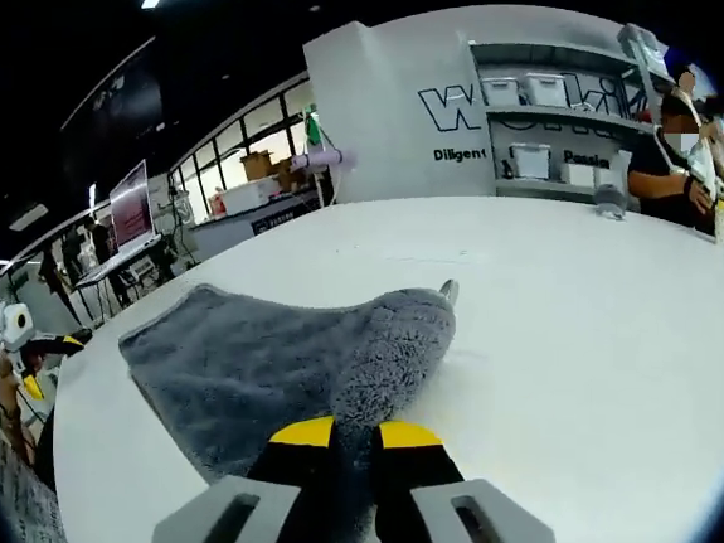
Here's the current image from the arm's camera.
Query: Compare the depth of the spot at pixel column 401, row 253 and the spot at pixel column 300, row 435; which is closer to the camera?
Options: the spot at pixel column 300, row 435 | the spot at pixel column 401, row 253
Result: the spot at pixel column 300, row 435
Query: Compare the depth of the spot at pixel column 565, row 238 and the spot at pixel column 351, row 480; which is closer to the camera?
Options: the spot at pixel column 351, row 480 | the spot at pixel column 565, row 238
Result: the spot at pixel column 351, row 480
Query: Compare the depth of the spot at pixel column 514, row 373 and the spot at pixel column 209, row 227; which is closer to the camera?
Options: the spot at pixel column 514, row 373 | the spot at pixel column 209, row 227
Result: the spot at pixel column 514, row 373
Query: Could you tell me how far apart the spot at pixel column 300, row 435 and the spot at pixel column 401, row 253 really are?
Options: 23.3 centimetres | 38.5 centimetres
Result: 38.5 centimetres
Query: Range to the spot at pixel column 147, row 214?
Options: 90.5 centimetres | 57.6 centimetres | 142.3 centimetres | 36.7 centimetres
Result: 57.6 centimetres
